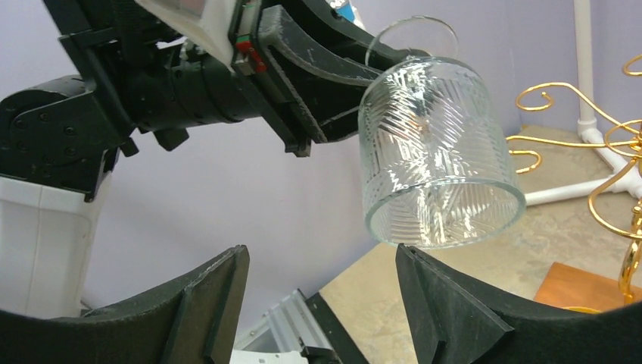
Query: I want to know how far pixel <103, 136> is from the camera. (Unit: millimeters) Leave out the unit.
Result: 209
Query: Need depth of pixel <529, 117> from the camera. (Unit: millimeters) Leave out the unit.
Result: 851
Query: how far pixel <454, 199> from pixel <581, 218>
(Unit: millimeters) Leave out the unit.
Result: 600
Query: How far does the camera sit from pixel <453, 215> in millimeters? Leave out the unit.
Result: 155
